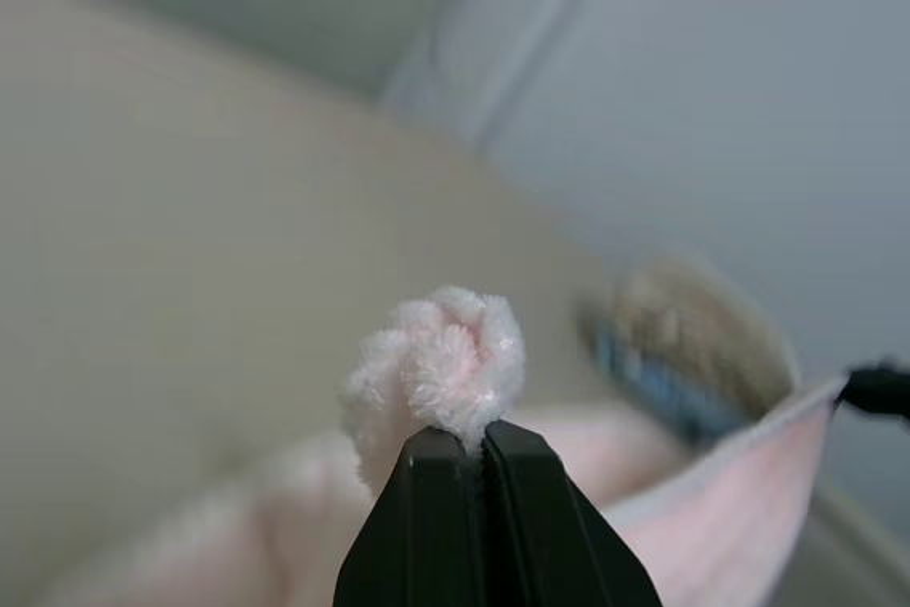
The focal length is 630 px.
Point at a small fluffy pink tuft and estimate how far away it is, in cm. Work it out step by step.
Position in the image: (446, 369)
Edges: (343, 418), (522, 341)
Size in the image = sqrt((522 - 343)^2 + (418 - 341)^2) = 195 px
Actual size ≈ 3.2 cm
Distance = focal length * actual size / size in the image = 630 * 3.2 / 195 = 10.3 cm
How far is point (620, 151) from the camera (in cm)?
88.5
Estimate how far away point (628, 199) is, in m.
0.891
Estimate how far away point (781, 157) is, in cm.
81.1
